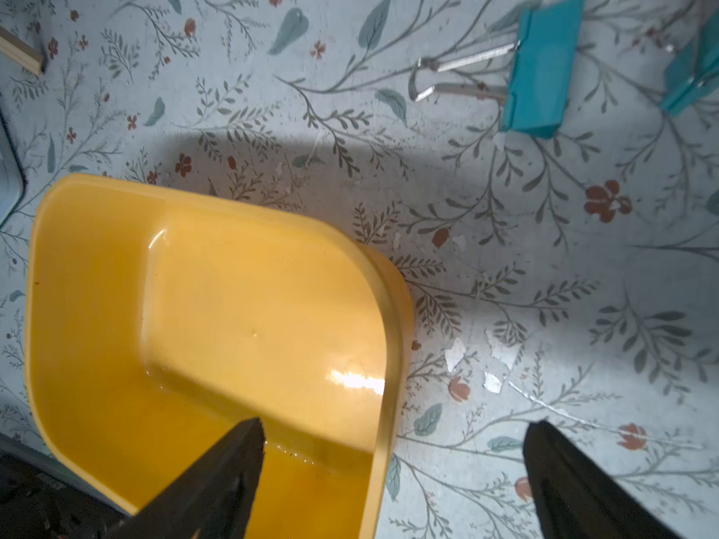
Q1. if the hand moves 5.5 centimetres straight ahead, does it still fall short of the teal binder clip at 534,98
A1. yes

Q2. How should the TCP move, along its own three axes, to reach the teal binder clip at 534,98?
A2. Shift 62 millimetres to the right, 89 millimetres up and 94 millimetres forward.

